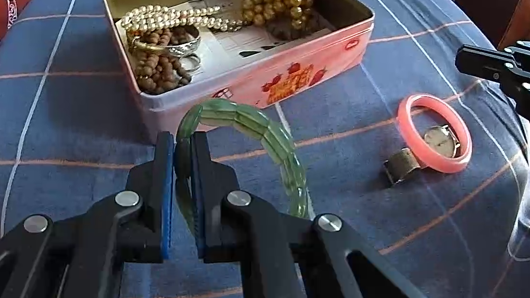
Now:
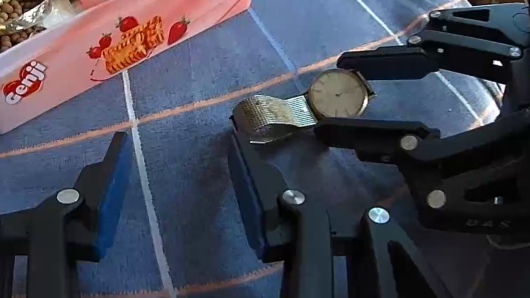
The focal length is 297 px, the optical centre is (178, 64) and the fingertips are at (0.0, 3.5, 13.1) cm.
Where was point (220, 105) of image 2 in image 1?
[350, 137]
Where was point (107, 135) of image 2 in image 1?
[268, 154]
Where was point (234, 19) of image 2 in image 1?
[352, 71]
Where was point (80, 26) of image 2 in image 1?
[263, 66]
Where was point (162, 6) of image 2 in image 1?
[317, 58]
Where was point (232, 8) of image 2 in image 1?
[352, 62]
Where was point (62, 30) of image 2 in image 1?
[250, 68]
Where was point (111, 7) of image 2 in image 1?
[287, 55]
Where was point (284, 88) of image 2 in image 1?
[389, 130]
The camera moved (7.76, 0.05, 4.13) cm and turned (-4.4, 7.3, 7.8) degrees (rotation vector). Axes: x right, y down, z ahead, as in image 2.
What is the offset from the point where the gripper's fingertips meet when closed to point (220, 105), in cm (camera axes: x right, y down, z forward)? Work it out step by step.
In image 1: (350, 137)
Lens distortion: too large to triangulate
Depth by eye ≈ 14.9 cm
Right of the camera = (x - centre x) × depth / focal length = (220 - 178) × 14.9 / 297 = 2.1 cm
Down from the camera = (y - centre y) × depth / focal length = (105 - 64) × 14.9 / 297 = 2.1 cm
Offset = (right, down, depth) - fingertips = (2.1, 2.1, 14.9) - (0.0, 3.5, 13.1) = (2.1, -1.4, 1.8) cm
Would closing now pinch that exact spot? no
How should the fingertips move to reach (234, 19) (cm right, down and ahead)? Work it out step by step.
In image 1: (352, 71)
Lens distortion: too large to triangulate
Depth by eye ≈ 19.3 cm
Right of the camera ≈ 3.8 cm
Down from the camera ≈ -2.9 cm
Offset = (right, down, depth) - fingertips = (3.8, -2.9, 19.3) - (0.0, 3.5, 13.1) = (3.8, -6.4, 6.2) cm
Would closing now pinch that exact spot? no
